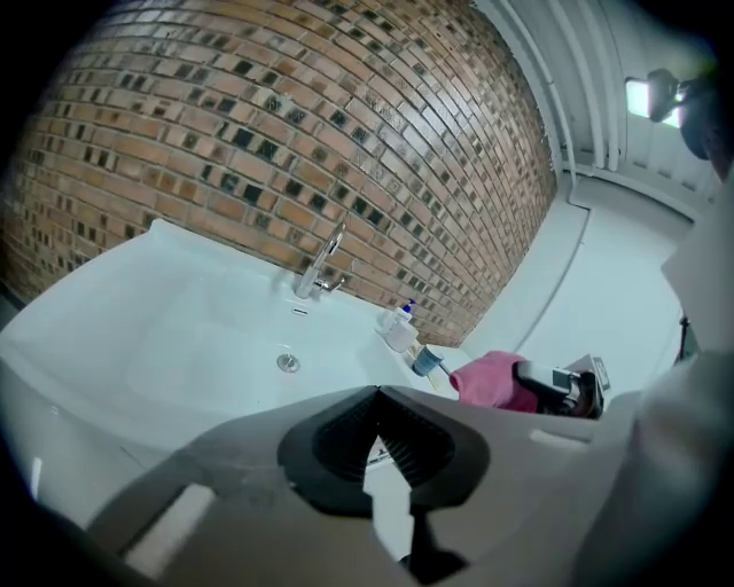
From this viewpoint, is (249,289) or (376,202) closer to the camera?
(249,289)

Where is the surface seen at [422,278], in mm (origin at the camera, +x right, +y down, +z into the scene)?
(239, -86, 771)

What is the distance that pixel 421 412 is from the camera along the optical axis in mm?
68

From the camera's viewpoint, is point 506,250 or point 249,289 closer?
point 249,289

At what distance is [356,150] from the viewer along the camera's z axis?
1.389 ft

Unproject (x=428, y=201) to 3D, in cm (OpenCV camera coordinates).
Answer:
(22.2, -36.8, 59.7)

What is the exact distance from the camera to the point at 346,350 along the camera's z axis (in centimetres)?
49.6

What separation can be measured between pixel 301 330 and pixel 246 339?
0.478ft

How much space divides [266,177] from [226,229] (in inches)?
7.56

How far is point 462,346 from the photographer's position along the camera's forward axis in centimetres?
123.5

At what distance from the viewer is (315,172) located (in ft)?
1.38

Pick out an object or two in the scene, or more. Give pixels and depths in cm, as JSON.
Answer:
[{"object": "faucet", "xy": [318, 263], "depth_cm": 49.2}]

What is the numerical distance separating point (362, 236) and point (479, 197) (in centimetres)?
60.9

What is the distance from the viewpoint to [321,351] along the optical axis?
44.3 cm

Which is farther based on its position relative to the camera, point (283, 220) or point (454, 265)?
point (454, 265)

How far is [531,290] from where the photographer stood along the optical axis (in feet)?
3.23

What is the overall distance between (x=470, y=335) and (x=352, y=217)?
4.014ft

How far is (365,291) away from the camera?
69.7 centimetres
